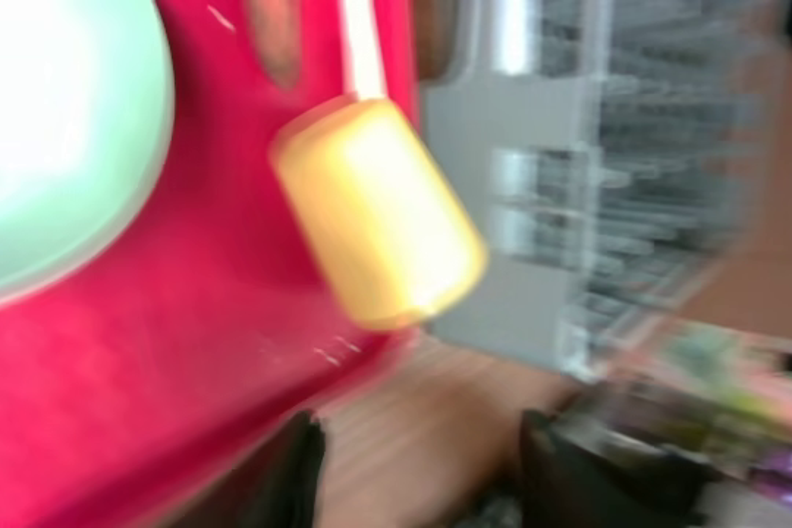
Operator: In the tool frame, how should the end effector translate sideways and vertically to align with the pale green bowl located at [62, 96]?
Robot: left 113 millimetres, up 55 millimetres
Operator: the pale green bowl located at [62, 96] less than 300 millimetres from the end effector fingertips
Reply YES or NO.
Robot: YES
